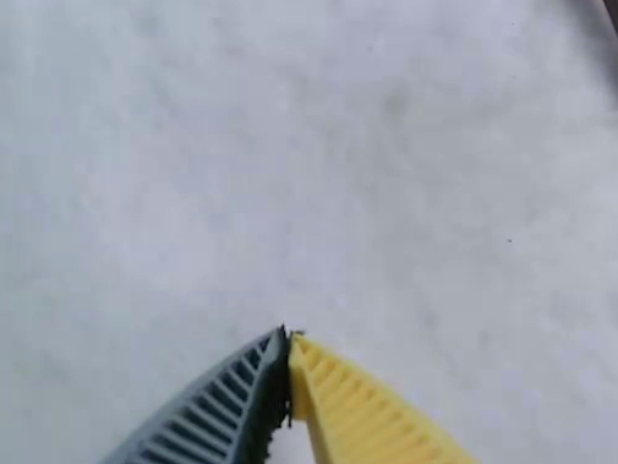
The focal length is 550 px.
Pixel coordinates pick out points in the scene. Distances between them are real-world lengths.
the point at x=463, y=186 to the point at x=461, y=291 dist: 0.029 metres.
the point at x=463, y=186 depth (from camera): 0.151 metres.
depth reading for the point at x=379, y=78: 0.159 metres.
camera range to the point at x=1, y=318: 0.149 metres.
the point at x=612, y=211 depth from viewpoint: 0.147 metres.
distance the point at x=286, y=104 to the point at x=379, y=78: 0.027 metres.
